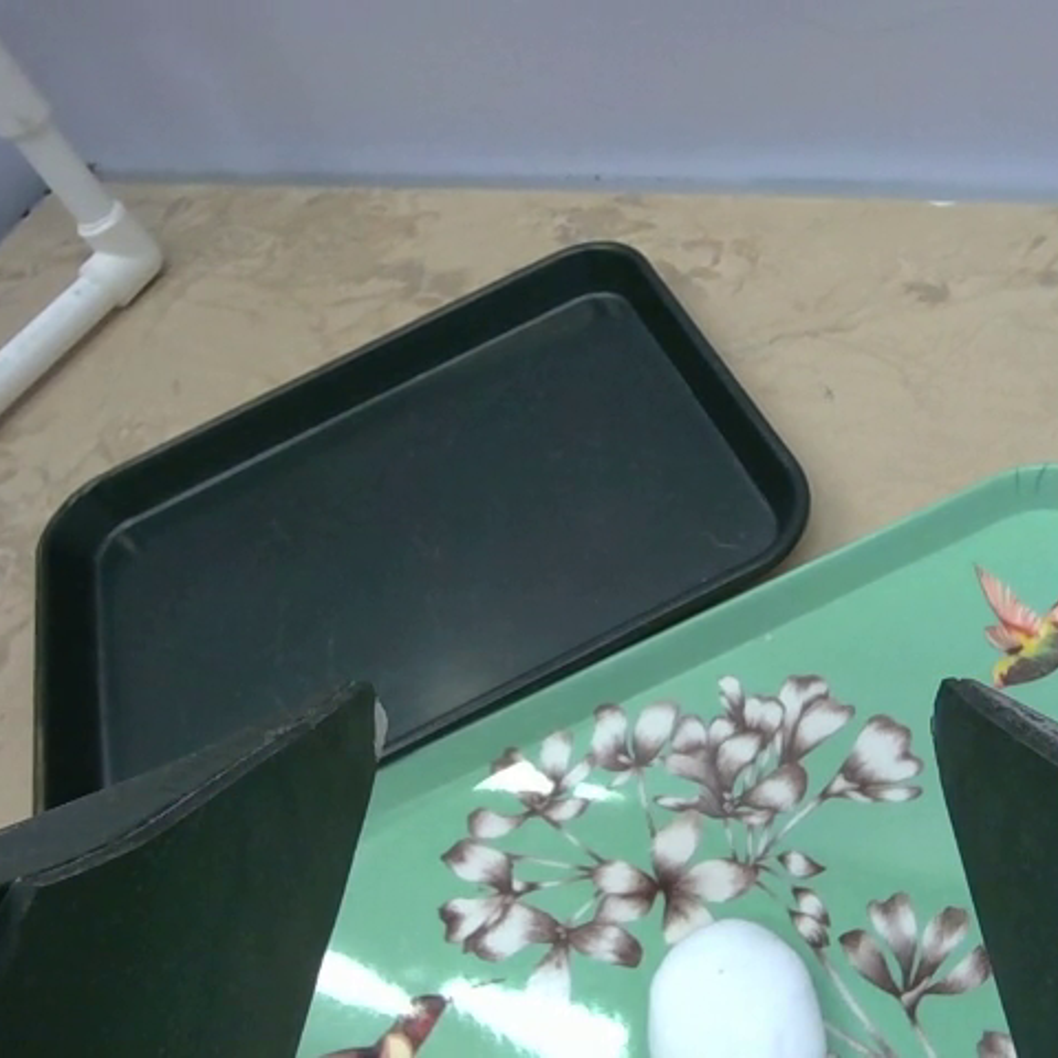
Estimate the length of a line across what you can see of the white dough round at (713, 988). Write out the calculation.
True size: about 4.9 cm
Opposite edges: (651, 988), (812, 988)
Size in the image = 812 - 651 = 161 px
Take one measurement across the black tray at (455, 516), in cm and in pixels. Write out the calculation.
True size: about 34.0 cm
Opposite edges: (38, 719), (733, 380)
Size in the image = sqrt((733 - 38)^2 + (719 - 380)^2) = 773 px
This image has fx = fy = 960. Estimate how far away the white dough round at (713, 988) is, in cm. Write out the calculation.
Depth = focal length * true size / size in the image = 960 * 4.9 / 161 = 29.2 cm
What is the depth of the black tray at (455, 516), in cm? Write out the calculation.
Depth = focal length * true size / size in the image = 960 * 34.0 / 773 = 42.2 cm
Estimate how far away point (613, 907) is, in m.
0.329
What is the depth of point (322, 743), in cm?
12.3
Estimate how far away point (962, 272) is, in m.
0.469
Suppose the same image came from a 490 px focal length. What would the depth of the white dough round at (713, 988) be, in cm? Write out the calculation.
Depth = focal length * true size / size in the image = 490 * 4.9 / 161 = 14.9 cm
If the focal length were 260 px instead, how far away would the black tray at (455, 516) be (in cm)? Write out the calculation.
Depth = focal length * true size / size in the image = 260 * 34.0 / 773 = 11.4 cm
